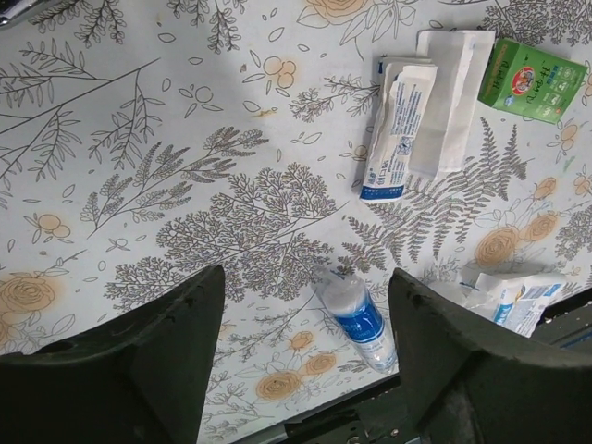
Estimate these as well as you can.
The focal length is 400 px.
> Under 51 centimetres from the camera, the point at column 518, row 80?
Yes
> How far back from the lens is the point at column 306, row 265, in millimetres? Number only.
274
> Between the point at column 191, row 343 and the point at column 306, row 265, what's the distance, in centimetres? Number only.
16.9
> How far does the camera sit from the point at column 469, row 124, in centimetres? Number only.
23.1
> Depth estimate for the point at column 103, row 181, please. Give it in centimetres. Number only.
20.8
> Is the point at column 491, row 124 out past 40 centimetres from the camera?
No
